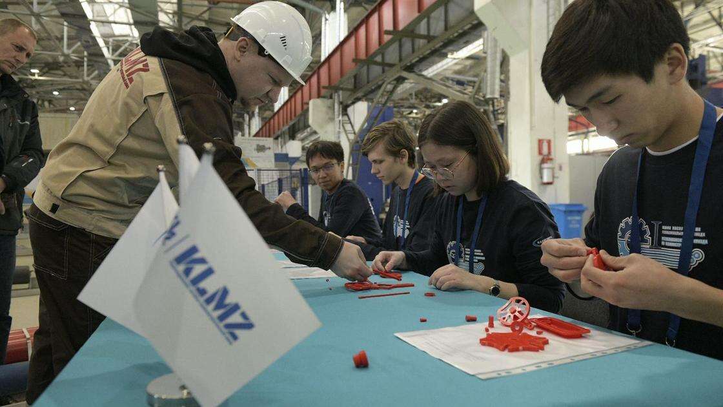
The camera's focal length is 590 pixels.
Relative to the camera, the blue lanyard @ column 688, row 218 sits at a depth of 912 mm.
